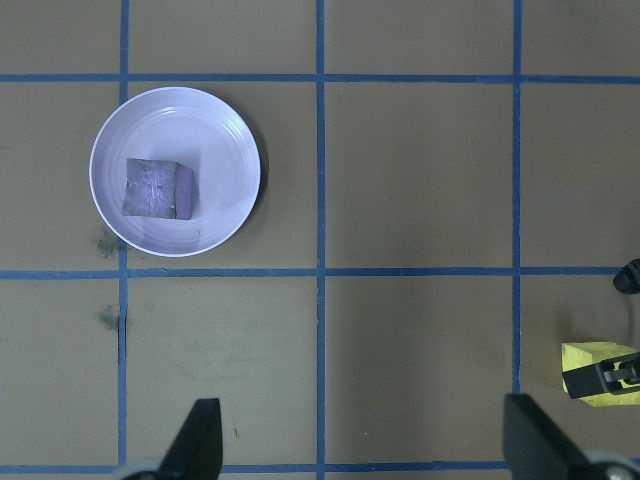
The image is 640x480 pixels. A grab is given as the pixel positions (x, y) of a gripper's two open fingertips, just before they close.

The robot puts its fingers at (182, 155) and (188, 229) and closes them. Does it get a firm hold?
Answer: Yes

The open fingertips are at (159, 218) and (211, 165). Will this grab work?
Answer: No

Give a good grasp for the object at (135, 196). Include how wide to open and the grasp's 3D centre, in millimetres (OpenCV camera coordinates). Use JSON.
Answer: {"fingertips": [[136, 222], [185, 161]], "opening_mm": 90, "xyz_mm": [-189, -52, 530]}

